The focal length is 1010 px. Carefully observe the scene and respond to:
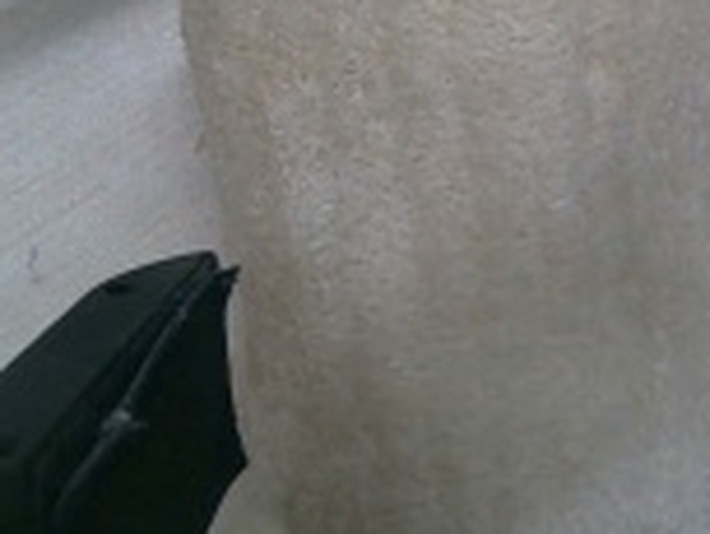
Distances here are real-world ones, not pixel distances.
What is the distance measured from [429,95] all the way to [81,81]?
7.3 centimetres

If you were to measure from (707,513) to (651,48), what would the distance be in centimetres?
5.4

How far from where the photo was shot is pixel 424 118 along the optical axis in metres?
0.102

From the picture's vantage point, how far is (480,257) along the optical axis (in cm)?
10.3

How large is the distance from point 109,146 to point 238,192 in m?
0.048

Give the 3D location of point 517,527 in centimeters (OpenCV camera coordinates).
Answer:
(1.7, 2.7, 10.5)

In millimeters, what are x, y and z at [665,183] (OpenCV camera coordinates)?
(35, -9, 109)

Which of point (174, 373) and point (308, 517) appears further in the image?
point (308, 517)

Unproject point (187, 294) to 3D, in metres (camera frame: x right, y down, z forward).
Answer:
(-0.016, 0.003, 0.102)

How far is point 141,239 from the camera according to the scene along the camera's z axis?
0.512 feet

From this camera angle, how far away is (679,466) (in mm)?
109

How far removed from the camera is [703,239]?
0.113m

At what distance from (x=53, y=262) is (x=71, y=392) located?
0.272 feet

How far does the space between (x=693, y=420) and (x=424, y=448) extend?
3.1 centimetres

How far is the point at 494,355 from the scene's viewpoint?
0.339 ft

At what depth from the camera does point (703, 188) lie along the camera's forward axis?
114mm

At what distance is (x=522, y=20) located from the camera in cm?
9.8

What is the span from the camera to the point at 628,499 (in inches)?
4.20

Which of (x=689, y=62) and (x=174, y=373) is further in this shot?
(x=689, y=62)

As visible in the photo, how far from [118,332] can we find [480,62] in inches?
1.69
